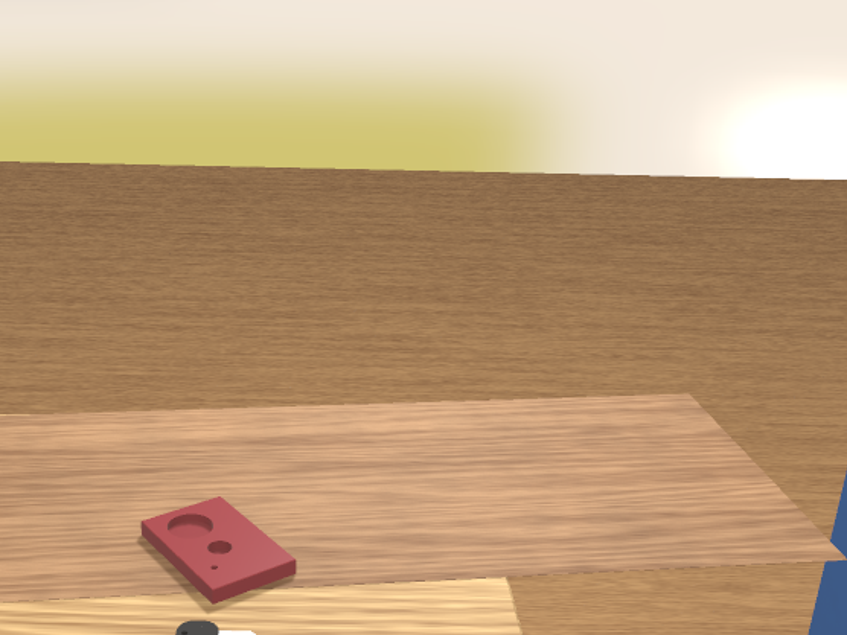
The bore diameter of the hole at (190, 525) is 0.03m.
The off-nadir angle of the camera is 69 deg.
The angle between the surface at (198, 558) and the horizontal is 0 deg.
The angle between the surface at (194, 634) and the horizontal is 1 deg.
